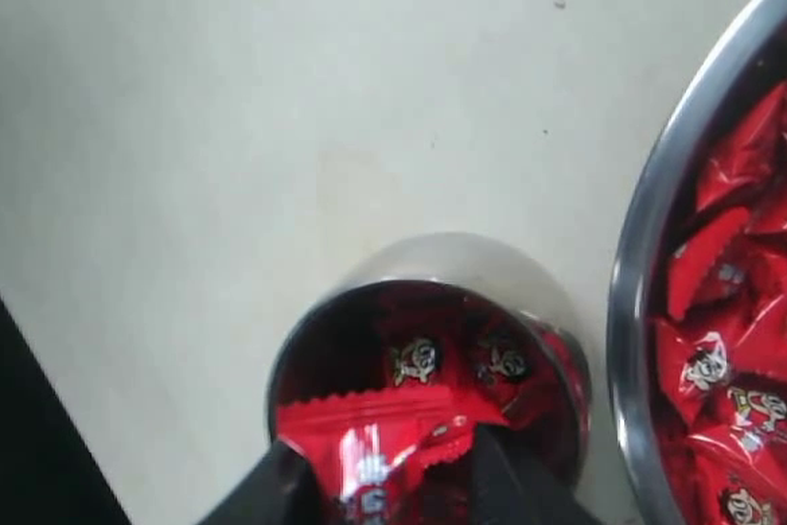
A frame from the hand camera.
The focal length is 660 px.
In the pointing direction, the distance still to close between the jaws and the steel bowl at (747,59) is 6 centimetres.
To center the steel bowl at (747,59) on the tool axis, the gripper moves 8 centimetres right and 7 centimetres up.
